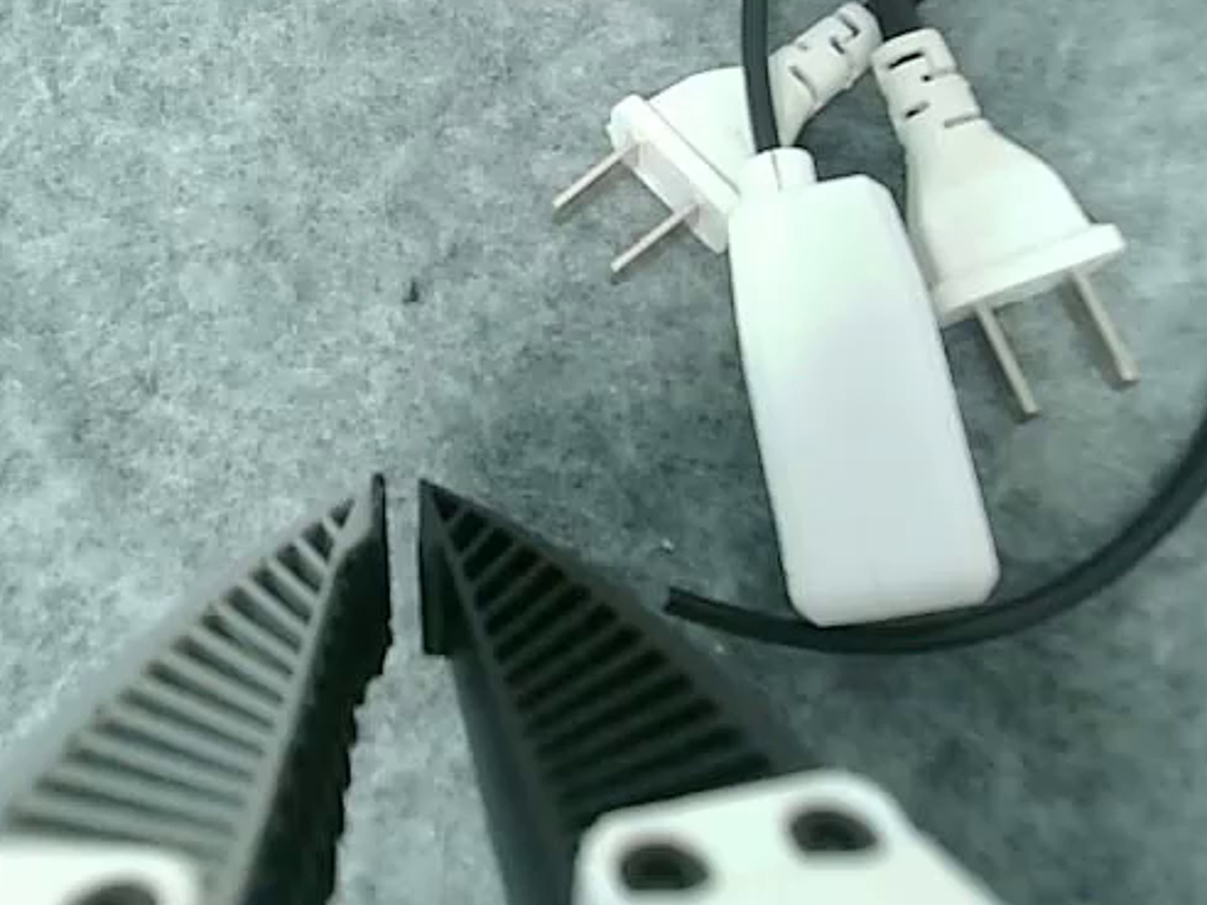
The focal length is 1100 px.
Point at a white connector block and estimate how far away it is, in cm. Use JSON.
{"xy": [874, 494], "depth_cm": 11.6}
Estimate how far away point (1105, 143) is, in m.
0.150
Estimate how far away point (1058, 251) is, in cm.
13.5
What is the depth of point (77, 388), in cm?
17.1
